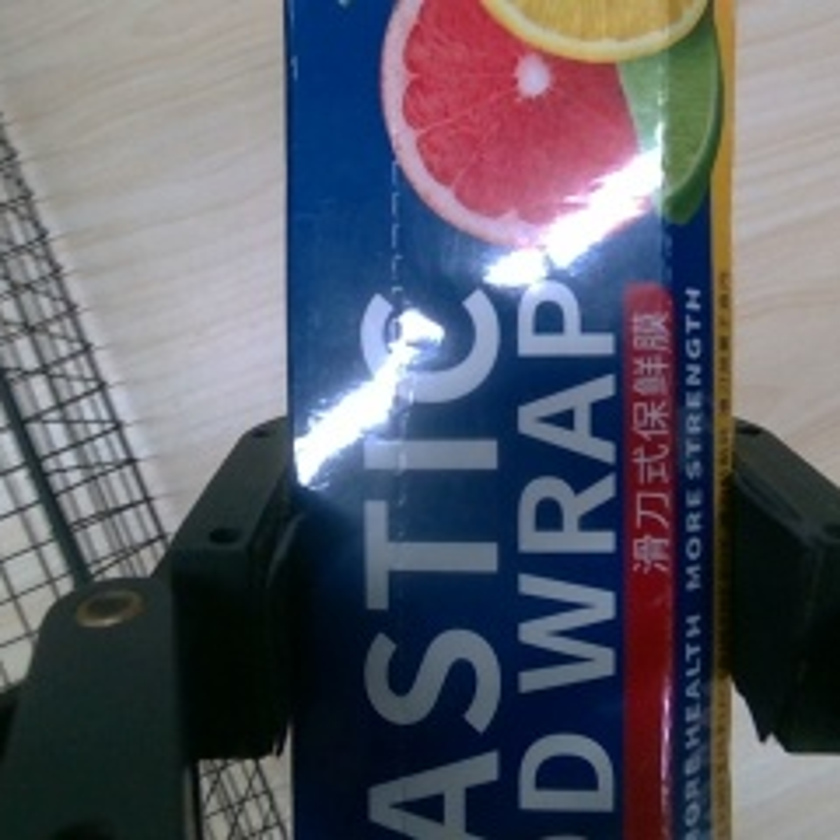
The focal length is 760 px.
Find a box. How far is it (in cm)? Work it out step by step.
Location: (512, 138)
Endpoints: (292, 420), (729, 420)
Size in the image = 729 - 292 = 437 px
Physical size ~ 4.6 cm
Depth = focal length * physical size / size in the image = 760 * 4.6 / 437 = 8.0 cm
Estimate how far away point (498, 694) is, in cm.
7.9
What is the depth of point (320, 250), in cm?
8.1
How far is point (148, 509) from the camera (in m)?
0.245
